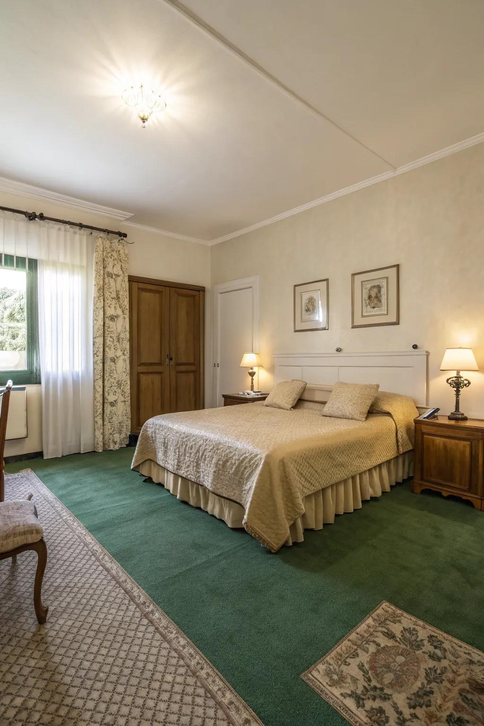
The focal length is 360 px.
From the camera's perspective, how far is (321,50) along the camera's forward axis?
222cm

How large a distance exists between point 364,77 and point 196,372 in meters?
4.26

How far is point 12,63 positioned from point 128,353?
9.99 ft

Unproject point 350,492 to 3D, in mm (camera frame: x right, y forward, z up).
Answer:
(804, 2689, -965)

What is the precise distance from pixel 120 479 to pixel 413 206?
3906 mm

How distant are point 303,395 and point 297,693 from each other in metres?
3.11

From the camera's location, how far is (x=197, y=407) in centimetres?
581

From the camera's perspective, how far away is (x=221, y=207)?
15.1 feet

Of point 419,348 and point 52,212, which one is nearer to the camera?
point 419,348

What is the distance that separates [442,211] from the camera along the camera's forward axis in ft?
11.0

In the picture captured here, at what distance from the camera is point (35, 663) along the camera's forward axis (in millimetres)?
1383

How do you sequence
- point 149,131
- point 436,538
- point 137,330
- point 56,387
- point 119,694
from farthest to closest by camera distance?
point 137,330, point 56,387, point 149,131, point 436,538, point 119,694

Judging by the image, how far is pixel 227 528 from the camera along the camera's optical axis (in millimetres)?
2479

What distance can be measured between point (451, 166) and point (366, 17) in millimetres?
1761

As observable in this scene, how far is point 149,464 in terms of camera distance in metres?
3.38

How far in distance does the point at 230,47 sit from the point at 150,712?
3.24 metres

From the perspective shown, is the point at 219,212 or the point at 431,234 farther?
the point at 219,212

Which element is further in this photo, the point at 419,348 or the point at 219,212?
the point at 219,212

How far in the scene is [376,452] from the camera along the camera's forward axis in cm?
291

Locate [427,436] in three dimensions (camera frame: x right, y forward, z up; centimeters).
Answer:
(156, 304, -61)

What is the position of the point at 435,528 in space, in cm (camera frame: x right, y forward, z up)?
(131, 245, -112)

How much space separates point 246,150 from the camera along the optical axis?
3.30 metres

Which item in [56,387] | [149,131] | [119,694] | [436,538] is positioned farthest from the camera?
[56,387]
